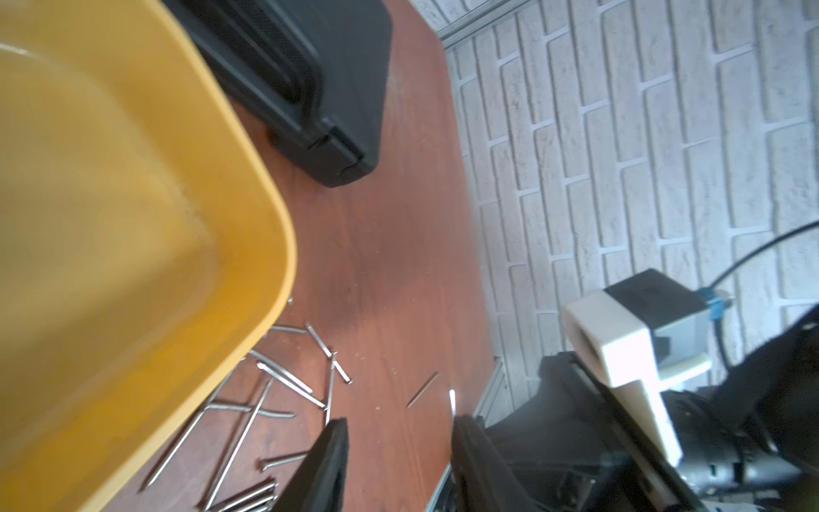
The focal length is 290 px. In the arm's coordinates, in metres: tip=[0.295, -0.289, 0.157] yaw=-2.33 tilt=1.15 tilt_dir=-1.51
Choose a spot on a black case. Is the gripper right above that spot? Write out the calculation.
Black case: pixel (297, 57)
Where the gripper would land: (202, 391)
Error right in the picture ≈ 0.004 m
Error up in the picture ≈ 0.204 m
Picture right, in the arm's axes = (cos(yaw), sin(yaw)) = (cos(-2.33), sin(-2.33)) = (-0.688, -0.725)
Picture up, in the arm's axes = (-sin(yaw), cos(yaw)) = (0.725, -0.688)
Move = error right × picture right + error up × picture up = 0.004 × (-0.688, -0.725) + 0.204 × (0.725, -0.688) = (0.145, -0.143) m
New position = tip + move = (0.295, -0.289) + (0.145, -0.143) = (0.440, -0.432) m
Distance to move = √(0.145² + (-0.143)²) = 0.204 m
Lined up (within 0.02 m)? 0.204 ≥ 0.02, so no
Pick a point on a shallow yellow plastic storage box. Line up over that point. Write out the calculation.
Shallow yellow plastic storage box: pixel (149, 246)
Where the gripper would land: (202, 391)
Error right in the picture ≈ -0.039 m
Error up in the picture ≈ 0.075 m
Picture right, in the arm's axes = (cos(yaw), sin(yaw)) = (cos(-2.33), sin(-2.33)) = (-0.688, -0.725)
Picture up, in the arm's axes = (-sin(yaw), cos(yaw)) = (0.725, -0.688)
Move = error right × picture right + error up × picture up = -0.039 × (-0.688, -0.725) + 0.075 × (0.725, -0.688) = (0.081, -0.023) m
New position = tip + move = (0.295, -0.289) + (0.081, -0.023) = (0.376, -0.312) m
Distance to move = √(0.081² + (-0.023)²) = 0.084 m
Lined up to begin with (within 0.02 m)? 0.084 ≥ 0.02, so no
